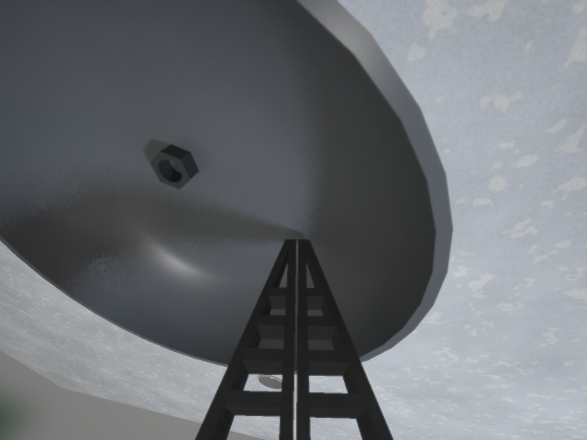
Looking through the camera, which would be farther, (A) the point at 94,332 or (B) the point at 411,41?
(A) the point at 94,332

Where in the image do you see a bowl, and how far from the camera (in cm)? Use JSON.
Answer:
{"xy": [259, 148], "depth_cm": 8.3}

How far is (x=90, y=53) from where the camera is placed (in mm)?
65

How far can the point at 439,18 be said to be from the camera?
5.8 centimetres

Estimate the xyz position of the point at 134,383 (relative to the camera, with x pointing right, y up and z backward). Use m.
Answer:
(-0.206, -0.212, -0.321)

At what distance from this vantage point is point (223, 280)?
12.6 centimetres

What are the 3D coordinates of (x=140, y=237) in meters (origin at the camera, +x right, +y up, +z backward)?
(-0.072, -0.008, -0.117)

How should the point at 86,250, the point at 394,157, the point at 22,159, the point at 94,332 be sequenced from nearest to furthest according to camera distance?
the point at 394,157 → the point at 22,159 → the point at 86,250 → the point at 94,332

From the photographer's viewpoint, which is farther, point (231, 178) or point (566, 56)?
point (231, 178)

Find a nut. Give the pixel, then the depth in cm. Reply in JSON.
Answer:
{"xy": [170, 171], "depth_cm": 9.3}

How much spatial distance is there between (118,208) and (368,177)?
0.343ft

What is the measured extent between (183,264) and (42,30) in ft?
0.31

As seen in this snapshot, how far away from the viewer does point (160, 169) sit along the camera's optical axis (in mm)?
89

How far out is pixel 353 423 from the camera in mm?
241

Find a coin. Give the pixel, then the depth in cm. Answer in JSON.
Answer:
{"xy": [271, 381], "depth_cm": 21.3}

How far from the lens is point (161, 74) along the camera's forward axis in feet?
0.23

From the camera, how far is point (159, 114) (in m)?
0.08

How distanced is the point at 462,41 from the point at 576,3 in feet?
0.07

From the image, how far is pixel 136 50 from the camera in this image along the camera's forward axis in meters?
0.06

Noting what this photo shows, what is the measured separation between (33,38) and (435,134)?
0.11 m
